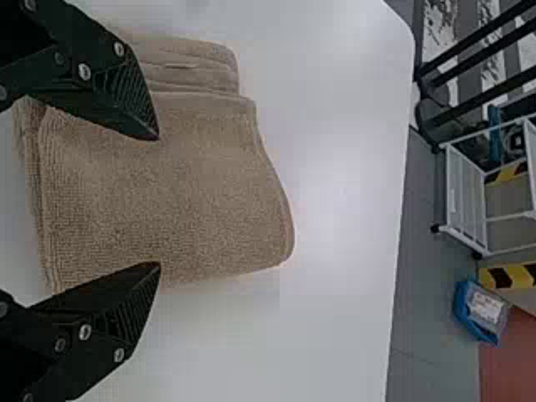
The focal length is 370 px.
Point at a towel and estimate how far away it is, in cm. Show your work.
Location: (175, 201)
Endpoints: (28, 192), (262, 147)
Size in the image = sqrt((262 - 28)^2 + (192 - 147)^2) = 238 px
Real size ≈ 17.0 cm
Distance = focal length * real size / size in the image = 370 * 17.0 / 238 = 26.4 cm
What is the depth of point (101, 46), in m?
0.146
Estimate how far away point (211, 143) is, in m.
0.293
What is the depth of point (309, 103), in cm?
43.5
